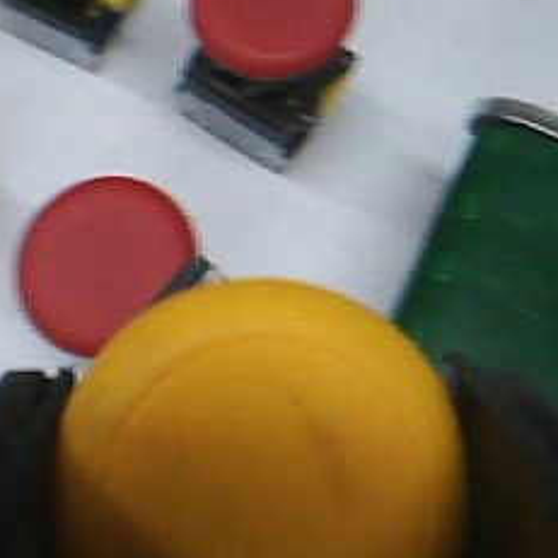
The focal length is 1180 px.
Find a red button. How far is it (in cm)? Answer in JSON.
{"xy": [274, 8], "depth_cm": 25.9}
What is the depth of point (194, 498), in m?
0.106
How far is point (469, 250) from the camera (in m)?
0.251
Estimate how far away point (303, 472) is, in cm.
10.7
